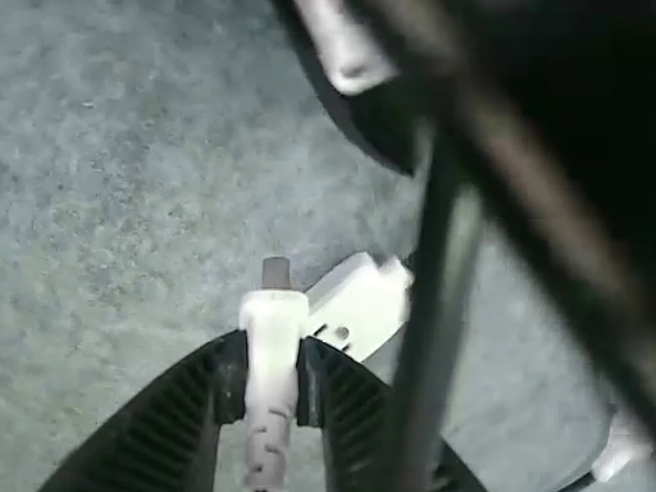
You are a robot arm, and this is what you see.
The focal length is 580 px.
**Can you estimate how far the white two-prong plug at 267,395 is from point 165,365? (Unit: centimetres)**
11.5 centimetres

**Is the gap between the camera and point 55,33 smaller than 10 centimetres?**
no

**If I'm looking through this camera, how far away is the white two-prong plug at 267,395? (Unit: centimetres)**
12.7 centimetres

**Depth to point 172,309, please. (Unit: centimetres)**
21.8 centimetres

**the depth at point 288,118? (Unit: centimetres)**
19.2 centimetres

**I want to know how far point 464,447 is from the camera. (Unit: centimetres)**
25.3 centimetres

